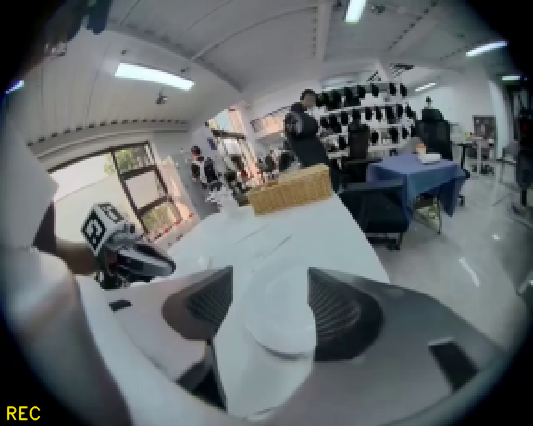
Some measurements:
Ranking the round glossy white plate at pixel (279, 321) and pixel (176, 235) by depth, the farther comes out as pixel (176, 235).
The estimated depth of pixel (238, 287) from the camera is 205mm.
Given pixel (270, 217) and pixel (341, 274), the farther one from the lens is pixel (270, 217).
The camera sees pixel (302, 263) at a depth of 210mm.
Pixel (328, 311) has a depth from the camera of 60mm.
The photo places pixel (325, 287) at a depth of 66mm.
